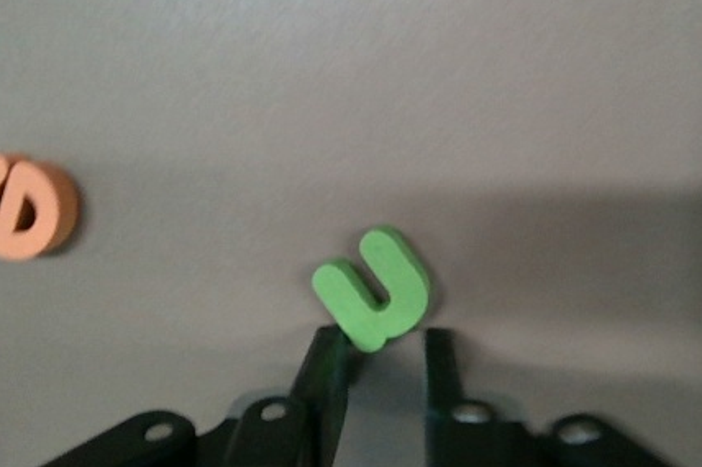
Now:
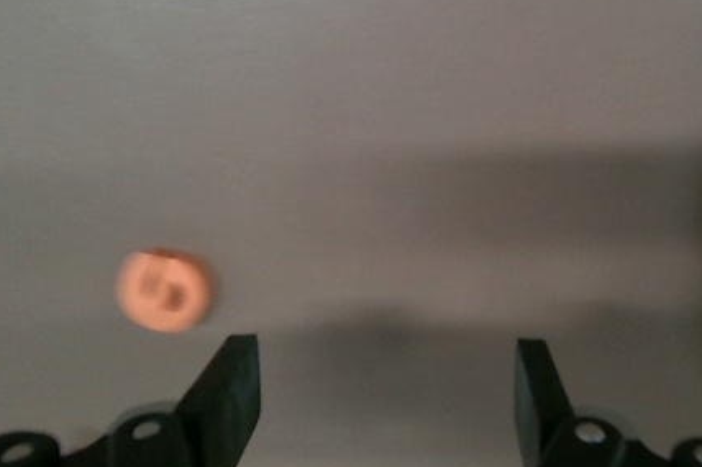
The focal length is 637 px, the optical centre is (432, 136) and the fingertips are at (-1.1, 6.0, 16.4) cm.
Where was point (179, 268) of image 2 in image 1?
[32, 177]
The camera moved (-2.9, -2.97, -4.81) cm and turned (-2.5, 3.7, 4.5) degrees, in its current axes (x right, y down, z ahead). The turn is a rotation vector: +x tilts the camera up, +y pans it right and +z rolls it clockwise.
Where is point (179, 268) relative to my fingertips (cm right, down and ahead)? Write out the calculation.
Match in image 1: (32, 177)
Lens distortion: small
Corrected for the turn = (32, 177) rotated by (2.5, -3.7, -4.5) degrees = (-23, 185)
Disparity in x = -23 - 179 = -202 px
Pixels from centre = -23 - 432 = -455 px
Depth = (focal length * move right - pixels from centre * move ahead) / disparity = (637 * (-2.9) - (-455) * (-4.81)) / (-202) = (-1847.3 - 2188.55) / (-202) = -4035.85 / (-202) = 20.0 cm
Right of the camera = (x - centre x) * depth / focal length = (179 - 432) * 20.0 / 637 = -7.9 cm
Down from the camera = (y - centre y) * depth / focal length = (268 - 136) * 20.0 / 637 = 4.1 cm
From the fingertips = (right, down, depth) - fingertips = (-7.9, 4.1, 20.0) - (-1.1, 6.0, 16.4) = (-6.8, -1.9, 3.6) cm
Between the fingers? no
